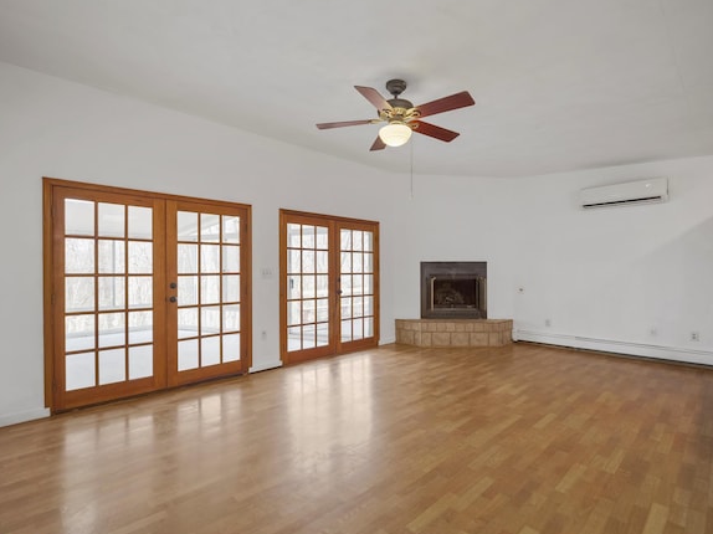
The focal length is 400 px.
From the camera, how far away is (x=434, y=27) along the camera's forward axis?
2.67 m

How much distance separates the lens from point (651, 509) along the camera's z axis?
6.87 feet

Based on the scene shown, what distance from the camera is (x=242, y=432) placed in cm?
309

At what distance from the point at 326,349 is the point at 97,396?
2.85 m

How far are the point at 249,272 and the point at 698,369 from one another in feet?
19.2

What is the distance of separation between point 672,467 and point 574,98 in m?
3.10

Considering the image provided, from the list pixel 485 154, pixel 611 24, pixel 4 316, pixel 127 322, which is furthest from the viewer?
pixel 485 154

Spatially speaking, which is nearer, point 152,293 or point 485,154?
point 152,293

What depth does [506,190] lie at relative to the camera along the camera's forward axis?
275 inches

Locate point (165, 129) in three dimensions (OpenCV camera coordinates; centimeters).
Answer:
(-194, -139, 412)

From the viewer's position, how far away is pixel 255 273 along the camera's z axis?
4.91m

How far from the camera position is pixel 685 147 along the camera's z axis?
504 centimetres

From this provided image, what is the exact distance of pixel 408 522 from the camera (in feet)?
6.49

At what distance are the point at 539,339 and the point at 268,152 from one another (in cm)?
521

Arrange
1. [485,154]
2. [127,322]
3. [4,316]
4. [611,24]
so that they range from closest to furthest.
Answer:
[611,24]
[4,316]
[127,322]
[485,154]

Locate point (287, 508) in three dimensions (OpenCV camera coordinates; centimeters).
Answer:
(-36, 127, 209)

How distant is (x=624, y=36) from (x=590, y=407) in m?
3.01

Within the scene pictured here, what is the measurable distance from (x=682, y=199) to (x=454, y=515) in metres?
5.68

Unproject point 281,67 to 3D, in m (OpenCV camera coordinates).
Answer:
(-0.59, -1.57, 3.20)

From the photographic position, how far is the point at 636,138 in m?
4.81

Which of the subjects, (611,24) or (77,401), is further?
(77,401)

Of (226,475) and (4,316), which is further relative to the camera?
(4,316)

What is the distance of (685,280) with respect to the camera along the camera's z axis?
546cm
